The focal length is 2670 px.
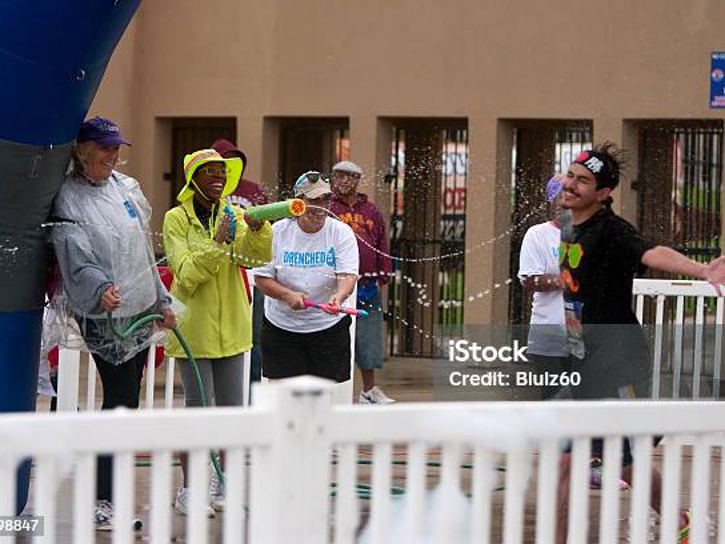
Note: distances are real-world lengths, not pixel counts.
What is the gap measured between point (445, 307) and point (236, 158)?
1040 cm

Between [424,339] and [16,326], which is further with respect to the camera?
[424,339]

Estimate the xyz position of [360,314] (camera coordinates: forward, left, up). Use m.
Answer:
(13.25, 0.01, -0.21)

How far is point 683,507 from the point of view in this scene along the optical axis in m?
12.0

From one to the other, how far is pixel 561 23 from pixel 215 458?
33.4 feet

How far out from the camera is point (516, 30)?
69.8 ft

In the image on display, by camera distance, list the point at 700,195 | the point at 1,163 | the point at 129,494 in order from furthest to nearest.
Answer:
the point at 700,195
the point at 1,163
the point at 129,494

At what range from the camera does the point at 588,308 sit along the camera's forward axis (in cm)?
972

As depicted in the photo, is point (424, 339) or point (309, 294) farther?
point (424, 339)

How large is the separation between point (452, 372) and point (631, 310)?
2.42 metres

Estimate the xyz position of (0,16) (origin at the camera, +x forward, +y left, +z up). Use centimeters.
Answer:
(964, 131, 92)

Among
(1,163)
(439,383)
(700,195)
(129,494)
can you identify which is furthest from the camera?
(700,195)

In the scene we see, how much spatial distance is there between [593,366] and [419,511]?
3763mm

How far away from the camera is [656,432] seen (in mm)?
6943

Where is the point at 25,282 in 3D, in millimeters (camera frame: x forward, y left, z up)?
(10560, 1331, -40)

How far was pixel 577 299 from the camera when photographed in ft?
32.2

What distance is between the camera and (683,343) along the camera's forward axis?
47.7ft

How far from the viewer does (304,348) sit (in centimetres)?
1304

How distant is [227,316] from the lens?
12.0 meters

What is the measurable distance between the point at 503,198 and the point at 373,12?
1881 mm

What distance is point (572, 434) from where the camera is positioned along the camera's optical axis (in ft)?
21.9

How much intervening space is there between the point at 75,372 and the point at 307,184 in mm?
1469

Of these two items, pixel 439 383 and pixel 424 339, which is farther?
pixel 424 339
